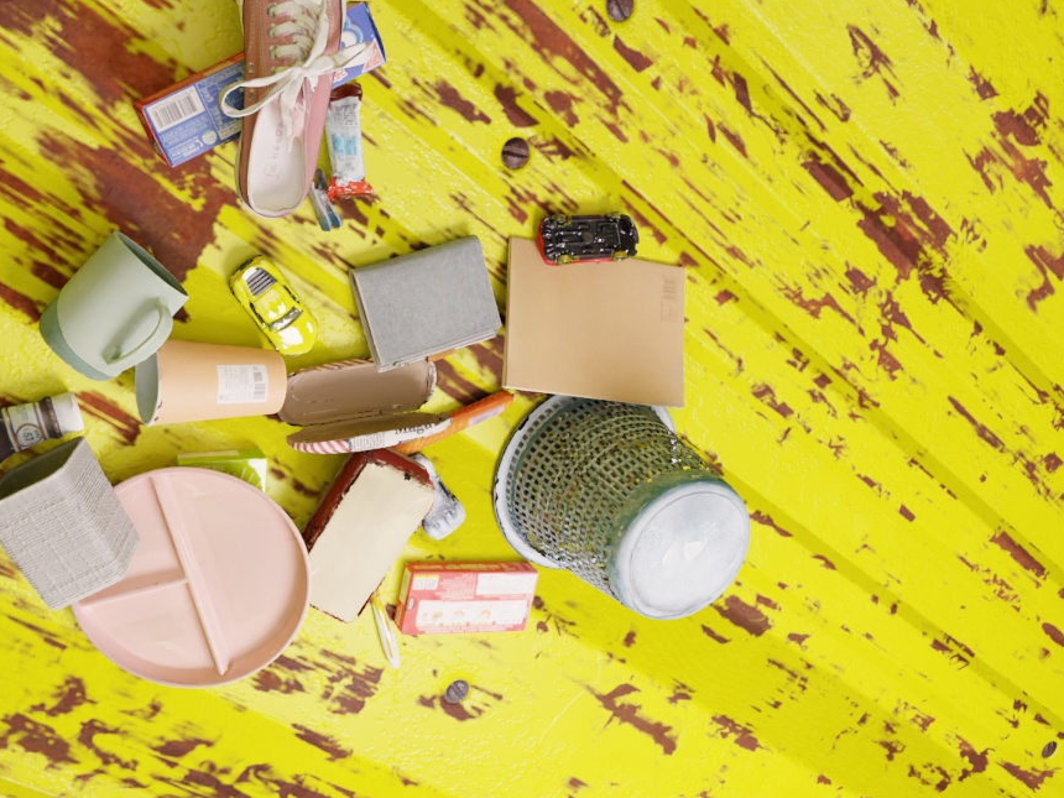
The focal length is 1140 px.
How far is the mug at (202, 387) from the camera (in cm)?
101.6
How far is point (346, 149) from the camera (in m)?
0.986
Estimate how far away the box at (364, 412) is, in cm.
107.2
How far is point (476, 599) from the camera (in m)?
1.215
